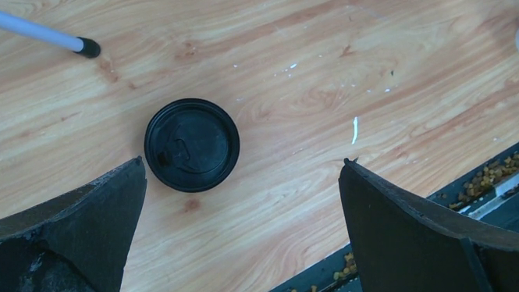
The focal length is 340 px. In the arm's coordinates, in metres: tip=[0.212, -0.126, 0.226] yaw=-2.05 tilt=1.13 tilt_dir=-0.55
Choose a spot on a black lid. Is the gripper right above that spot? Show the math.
Black lid: at (192, 137)
Going straight down, the gripper lands at: (209, 188)
Error right in the picture ≈ -0.020 m
Error up in the picture ≈ 0.052 m
Picture right, in the arm's axes = (cos(yaw), sin(yaw)) = (cos(-2.05), sin(-2.05)) = (-0.461, -0.887)
Picture up, in the arm's axes = (-sin(yaw), cos(yaw)) = (0.887, -0.461)
Move = error right * picture right + error up * picture up = -0.020 * (-0.461, -0.887) + 0.052 * (0.887, -0.461) = (0.055, -0.006) m
Target = tip + move = (0.212, -0.126) + (0.055, -0.006) = (0.267, -0.132) m
Distance to move = sqrt(0.055^2 + (-0.006)^2) = 0.055 m
Lined up (within 0.02 m)? 0.055 >= 0.02, so no
